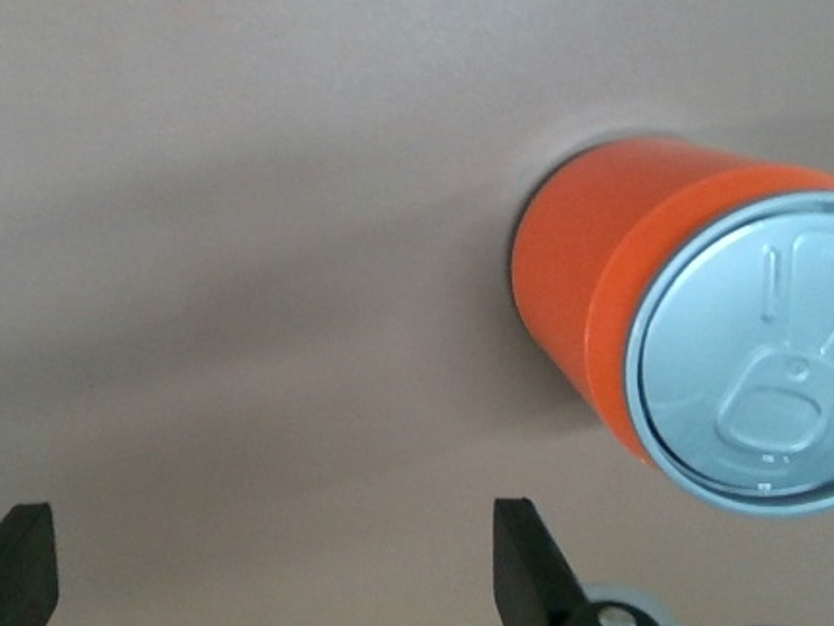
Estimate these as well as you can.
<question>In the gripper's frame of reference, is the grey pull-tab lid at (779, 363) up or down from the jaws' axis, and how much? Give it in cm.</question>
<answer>Go 2.3cm down.</answer>
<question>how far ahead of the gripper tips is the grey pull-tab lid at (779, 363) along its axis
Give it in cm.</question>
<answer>The grey pull-tab lid at (779, 363) is 19.2cm ahead.</answer>
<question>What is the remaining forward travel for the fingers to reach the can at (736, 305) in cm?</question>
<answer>19.1cm.</answer>
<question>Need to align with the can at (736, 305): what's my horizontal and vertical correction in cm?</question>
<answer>Approximately 21.0cm right and 0.6cm up.</answer>
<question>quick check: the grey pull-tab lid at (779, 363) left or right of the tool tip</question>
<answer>Going by the photo, right.</answer>
